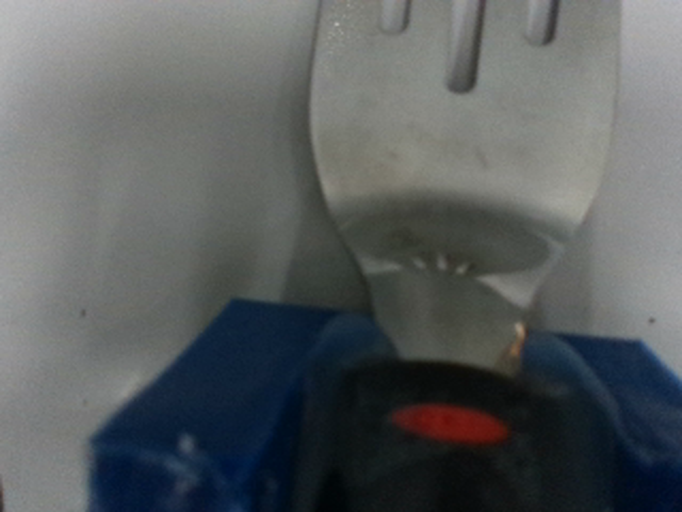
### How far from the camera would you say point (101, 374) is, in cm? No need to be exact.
9 centimeters

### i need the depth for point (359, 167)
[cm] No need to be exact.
9 centimeters

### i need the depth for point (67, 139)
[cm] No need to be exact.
10 centimeters

